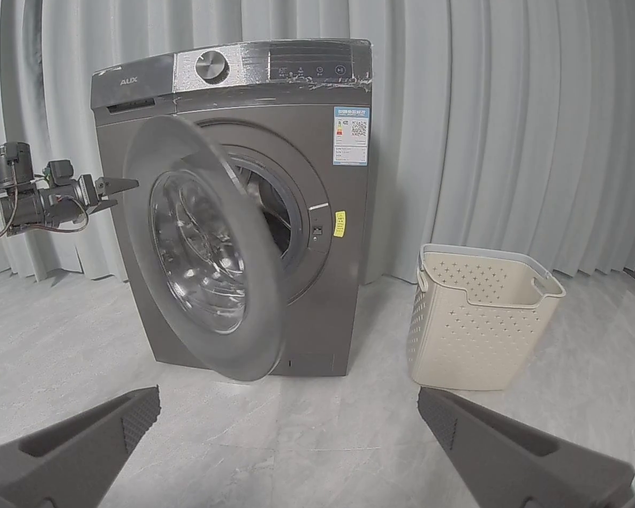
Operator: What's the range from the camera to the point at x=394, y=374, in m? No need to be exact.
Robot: About 0.81 m
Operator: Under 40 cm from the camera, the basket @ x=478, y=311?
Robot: No
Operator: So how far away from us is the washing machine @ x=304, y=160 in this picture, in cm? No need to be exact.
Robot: About 53 cm
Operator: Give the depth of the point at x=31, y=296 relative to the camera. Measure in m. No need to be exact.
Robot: About 0.99 m
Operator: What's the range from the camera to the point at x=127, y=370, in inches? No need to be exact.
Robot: About 29 in
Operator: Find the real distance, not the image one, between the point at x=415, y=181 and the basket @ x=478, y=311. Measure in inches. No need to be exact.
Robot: About 26 in
